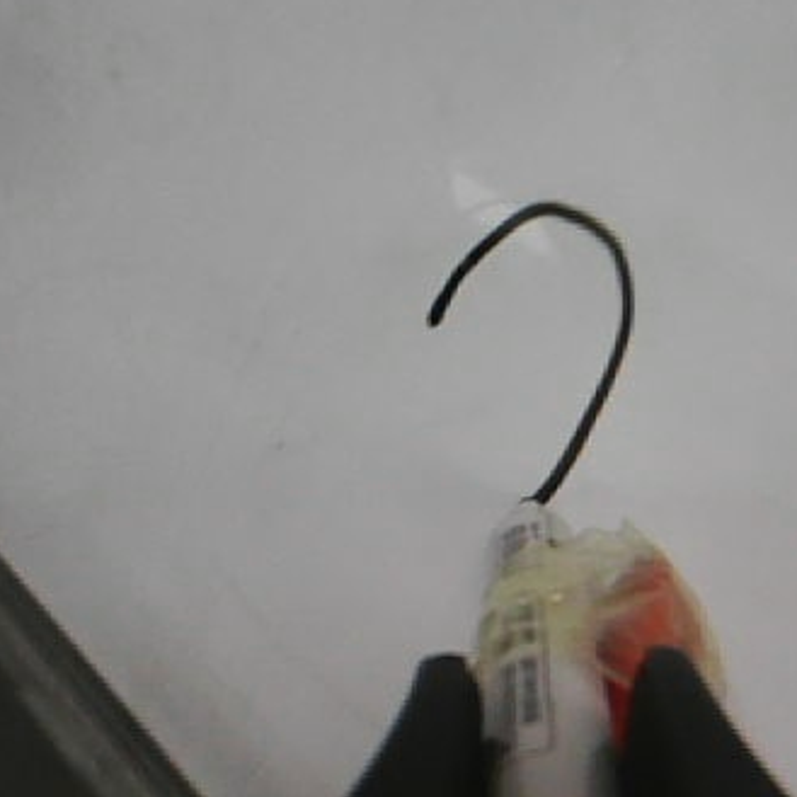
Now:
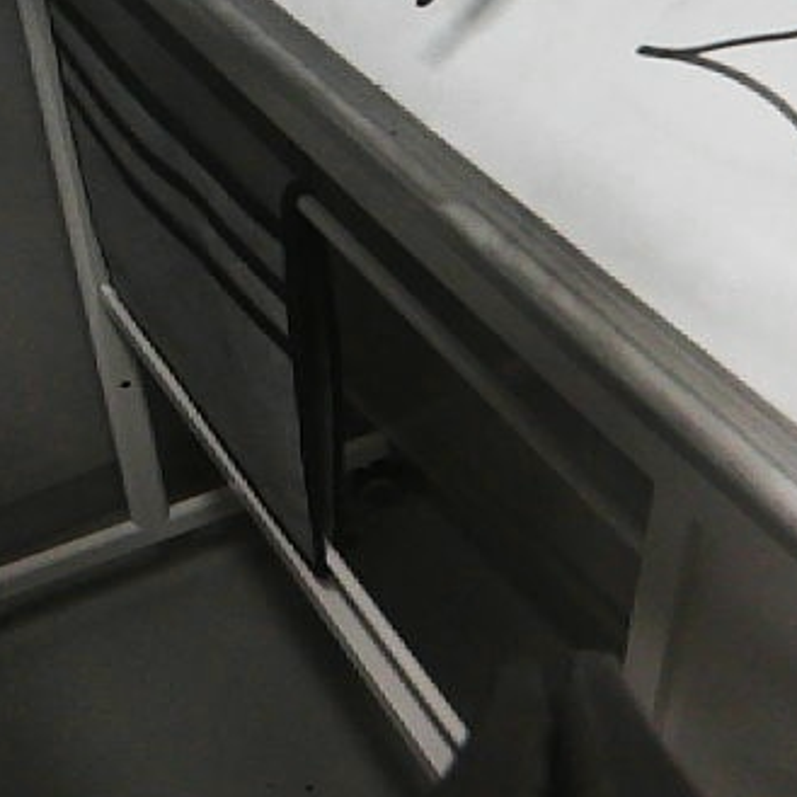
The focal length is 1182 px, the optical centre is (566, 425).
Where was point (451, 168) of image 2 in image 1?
[19, 624]
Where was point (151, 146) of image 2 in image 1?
out of view
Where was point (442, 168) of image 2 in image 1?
[6, 624]
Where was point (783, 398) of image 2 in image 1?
out of view
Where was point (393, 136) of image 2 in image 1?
out of view
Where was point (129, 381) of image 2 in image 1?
out of view
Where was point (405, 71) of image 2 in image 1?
out of view
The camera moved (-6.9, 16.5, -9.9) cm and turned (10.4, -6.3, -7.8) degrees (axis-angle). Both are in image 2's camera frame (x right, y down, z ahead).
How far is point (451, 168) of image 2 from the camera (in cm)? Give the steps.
In image 1: (19, 624)
Lens distortion: small
Corrected for the turn = (19, 624) rotated by (-10.4, 6.3, 7.8) degrees = (115, 770)
Parallax in y = 770 - 168 = 602 px
Pixels from centre = 770 - 425 = 345 px
Depth = (focal length × move down - pixels from centre × move ahead) / parallax = (1182 × 16.5 - 345 × (-9.9)) / 602 = (19503 - (-3415.5)) / 602 = 22918.5 / 602 = 38.1 cm
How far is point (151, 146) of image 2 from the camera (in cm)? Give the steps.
In image 1: out of view, so can't triangulate
Depth by eye ≈ 75.0 cm
